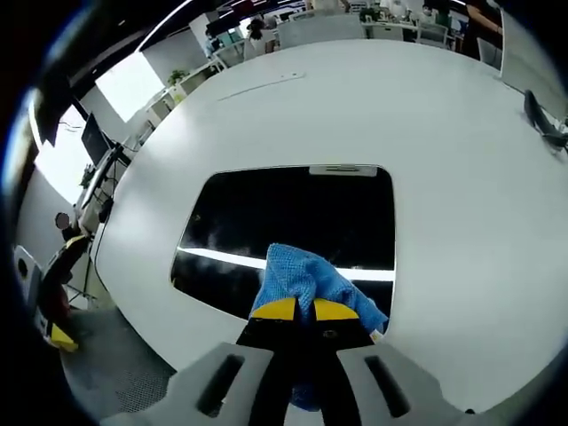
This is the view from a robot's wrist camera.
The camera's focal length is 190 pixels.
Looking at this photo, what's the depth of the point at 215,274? I'd say 0.164 m.
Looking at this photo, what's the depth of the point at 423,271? I'd say 0.118 m.
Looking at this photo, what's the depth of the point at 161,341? I'd say 0.145 m.
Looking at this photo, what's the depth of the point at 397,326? I'd say 0.104 m.
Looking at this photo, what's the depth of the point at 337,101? I'd say 0.257 m.
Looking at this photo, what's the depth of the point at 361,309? I'd say 0.104 m.
